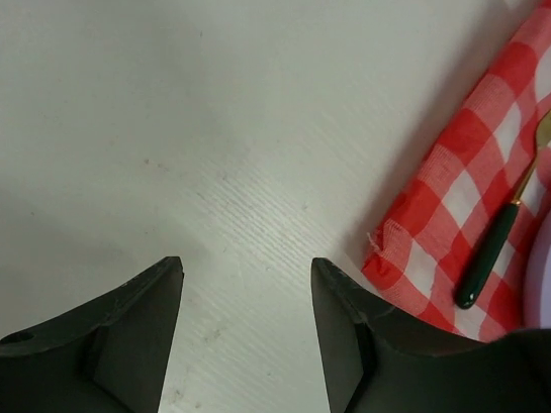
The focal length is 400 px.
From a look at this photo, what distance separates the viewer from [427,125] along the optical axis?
26.8cm

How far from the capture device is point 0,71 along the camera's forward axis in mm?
169

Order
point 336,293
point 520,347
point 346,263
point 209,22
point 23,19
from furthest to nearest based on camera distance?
1. point 346,263
2. point 209,22
3. point 23,19
4. point 336,293
5. point 520,347

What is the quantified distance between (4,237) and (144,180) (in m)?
0.065

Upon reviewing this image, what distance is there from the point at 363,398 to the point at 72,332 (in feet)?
0.195

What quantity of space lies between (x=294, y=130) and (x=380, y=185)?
0.068m

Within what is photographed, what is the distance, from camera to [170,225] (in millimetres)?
198

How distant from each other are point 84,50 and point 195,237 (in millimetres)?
102

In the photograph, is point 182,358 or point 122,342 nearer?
point 122,342

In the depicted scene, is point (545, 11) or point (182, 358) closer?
point (182, 358)

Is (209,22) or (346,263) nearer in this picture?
(209,22)

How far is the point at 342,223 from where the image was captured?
9.46 inches

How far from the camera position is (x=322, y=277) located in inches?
5.05

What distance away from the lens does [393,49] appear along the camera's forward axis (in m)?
0.256

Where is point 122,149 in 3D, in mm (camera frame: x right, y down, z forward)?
(-74, -27, 190)

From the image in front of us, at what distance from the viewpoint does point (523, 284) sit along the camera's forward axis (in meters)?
0.292

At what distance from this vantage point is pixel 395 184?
0.257 metres

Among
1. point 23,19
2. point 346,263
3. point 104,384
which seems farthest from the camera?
point 346,263

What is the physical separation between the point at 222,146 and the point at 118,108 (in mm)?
54

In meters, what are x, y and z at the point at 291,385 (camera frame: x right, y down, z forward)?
(0.009, 0.105, 0.227)

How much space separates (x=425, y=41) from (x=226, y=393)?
0.252 meters

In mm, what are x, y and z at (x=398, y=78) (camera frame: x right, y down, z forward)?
(79, -82, 257)

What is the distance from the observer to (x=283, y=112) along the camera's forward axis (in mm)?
224
